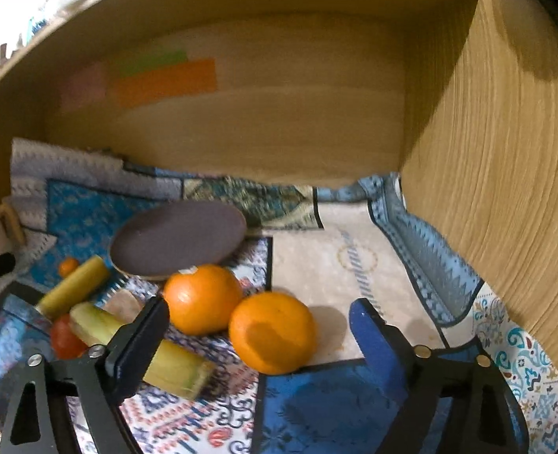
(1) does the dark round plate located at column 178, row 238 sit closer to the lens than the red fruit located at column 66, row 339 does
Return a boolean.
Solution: false
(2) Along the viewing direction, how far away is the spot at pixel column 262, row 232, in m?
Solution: Depth: 0.340 m.
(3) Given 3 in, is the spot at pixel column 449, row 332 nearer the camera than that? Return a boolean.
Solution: false
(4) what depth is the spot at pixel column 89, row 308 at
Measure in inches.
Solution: Estimated at 5.3 in.
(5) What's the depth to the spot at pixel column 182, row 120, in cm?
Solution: It's roughly 37.5 cm from the lens.
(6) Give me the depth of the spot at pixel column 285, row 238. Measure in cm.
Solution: 32.8 cm from the camera.
